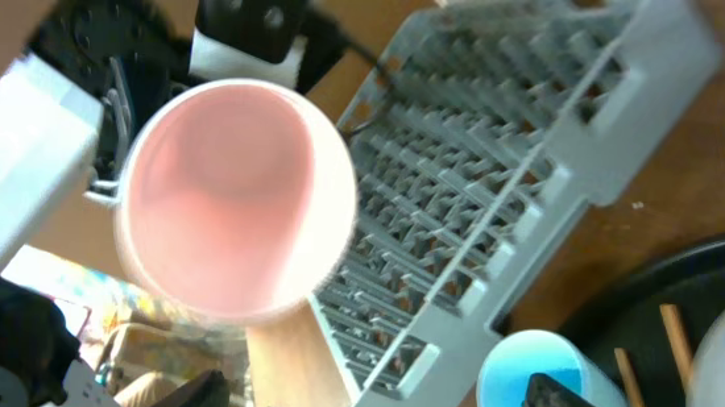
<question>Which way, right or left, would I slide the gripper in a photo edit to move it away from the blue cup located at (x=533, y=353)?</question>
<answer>Left.</answer>
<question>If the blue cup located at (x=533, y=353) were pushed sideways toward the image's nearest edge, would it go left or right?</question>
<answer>Right.</answer>
